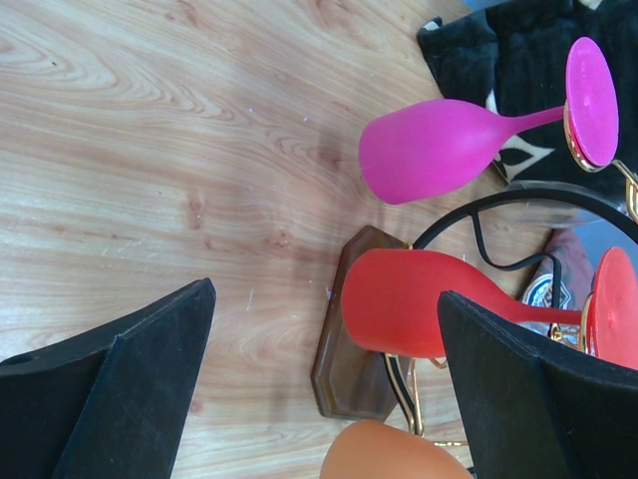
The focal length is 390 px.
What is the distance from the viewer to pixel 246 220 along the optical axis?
375mm

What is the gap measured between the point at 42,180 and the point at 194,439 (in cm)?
24.2

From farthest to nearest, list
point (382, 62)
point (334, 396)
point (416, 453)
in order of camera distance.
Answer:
point (382, 62) → point (334, 396) → point (416, 453)

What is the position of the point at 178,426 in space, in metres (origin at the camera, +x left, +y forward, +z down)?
(0.045, 0.118, 0.056)

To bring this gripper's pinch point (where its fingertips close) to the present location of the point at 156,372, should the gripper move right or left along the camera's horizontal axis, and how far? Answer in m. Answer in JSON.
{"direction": "left", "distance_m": 0.043}

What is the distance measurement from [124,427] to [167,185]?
0.28 meters

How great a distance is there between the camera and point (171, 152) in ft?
1.10

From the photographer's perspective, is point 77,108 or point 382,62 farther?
point 382,62

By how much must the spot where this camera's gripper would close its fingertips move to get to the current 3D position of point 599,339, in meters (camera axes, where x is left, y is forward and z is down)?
(-0.125, 0.025, 0.025)

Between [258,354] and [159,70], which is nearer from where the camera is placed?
[159,70]

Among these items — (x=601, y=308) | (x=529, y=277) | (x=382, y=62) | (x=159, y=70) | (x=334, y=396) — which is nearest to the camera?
(x=601, y=308)

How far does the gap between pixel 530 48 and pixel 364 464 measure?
1.653 feet

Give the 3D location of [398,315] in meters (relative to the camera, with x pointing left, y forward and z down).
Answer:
(-0.051, 0.269, 0.050)

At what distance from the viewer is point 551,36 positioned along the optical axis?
0.47 m

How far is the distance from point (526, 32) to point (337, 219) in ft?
1.12

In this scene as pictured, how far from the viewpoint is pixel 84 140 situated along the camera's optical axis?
297mm

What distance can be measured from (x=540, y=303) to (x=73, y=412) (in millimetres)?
717

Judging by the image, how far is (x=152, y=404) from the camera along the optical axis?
10.0cm

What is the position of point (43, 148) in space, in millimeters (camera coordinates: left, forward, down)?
(206, 281, -69)

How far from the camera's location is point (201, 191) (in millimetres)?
350

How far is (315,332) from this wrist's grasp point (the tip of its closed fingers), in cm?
27.7

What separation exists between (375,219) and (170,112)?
25.4cm

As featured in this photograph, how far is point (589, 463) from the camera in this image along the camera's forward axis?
65mm

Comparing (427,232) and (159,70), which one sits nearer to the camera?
(159,70)

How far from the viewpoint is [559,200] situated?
1.087 ft

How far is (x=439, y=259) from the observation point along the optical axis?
0.28 metres

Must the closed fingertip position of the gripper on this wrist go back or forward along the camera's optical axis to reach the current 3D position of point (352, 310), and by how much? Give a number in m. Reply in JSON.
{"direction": "forward", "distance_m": 0.147}
